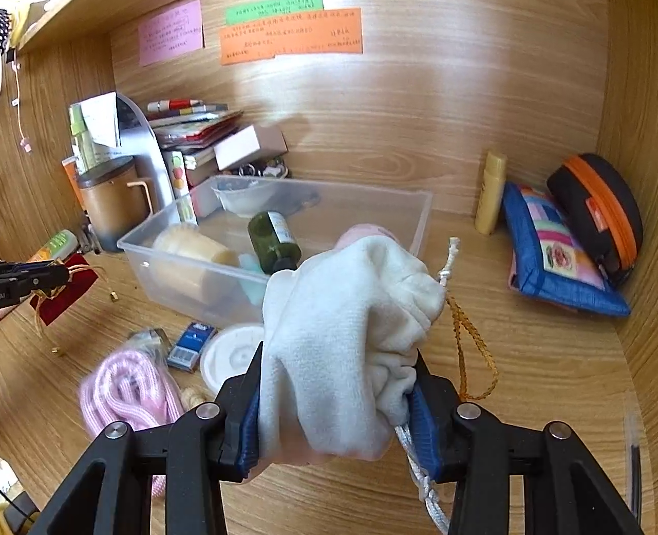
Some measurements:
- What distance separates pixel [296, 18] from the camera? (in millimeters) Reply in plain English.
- The estimated depth of pixel [296, 18] from the camera is 314 mm.
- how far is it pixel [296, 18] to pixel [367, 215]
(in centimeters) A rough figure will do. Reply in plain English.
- The distance separating pixel [296, 18] and pixel [367, 215] is roughly 28 cm.
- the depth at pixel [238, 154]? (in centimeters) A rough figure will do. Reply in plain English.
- Looking through the camera, pixel [238, 154] is about 38 cm away.
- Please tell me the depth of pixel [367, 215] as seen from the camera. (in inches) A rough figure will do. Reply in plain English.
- Looking through the camera, pixel [367, 215] is about 12 in away.
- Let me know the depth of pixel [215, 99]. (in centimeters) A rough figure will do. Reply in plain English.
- From the viewpoint of this photo, pixel [215, 99] is 42 cm away.
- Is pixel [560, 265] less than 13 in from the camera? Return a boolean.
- True
